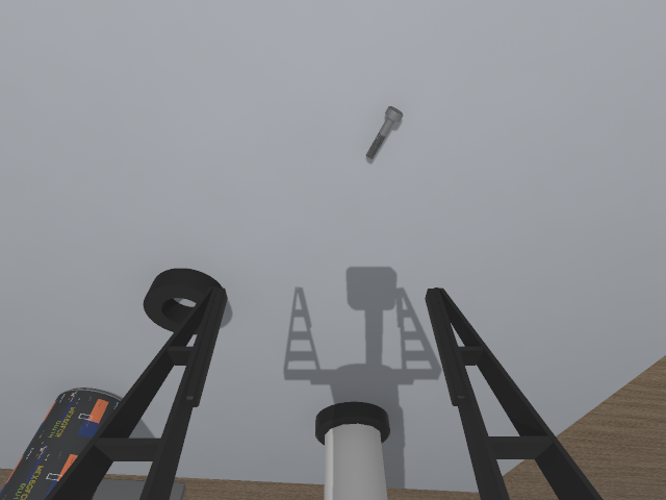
Give me the depth of the spot at (204, 77). Reply in plain English.
The camera is 18.9 cm from the spot at (204, 77).
Give me the depth of the bolt at pixel (384, 129). Reply in plain English.
The camera is 20.1 cm from the bolt at pixel (384, 129).
Give me the depth of the can at pixel (58, 442). Reply in plain English.
The camera is 34.0 cm from the can at pixel (58, 442).
Give me the depth of the spot at (331, 365). Reply in plain English.
The camera is 36.4 cm from the spot at (331, 365).
Give me the depth of the spot at (327, 8). Reply in plain English.
The camera is 17.0 cm from the spot at (327, 8).
Give me the depth of the spot at (328, 2). Reply in plain English.
The camera is 16.9 cm from the spot at (328, 2).
Which of the spot at (52, 470) or the spot at (486, 41) is the shorter distance from the camera? Reply in plain English.
The spot at (486, 41), I think.
What is the depth value of the spot at (17, 361)? Reply in plain English.
Somewhere near 35.3 cm.
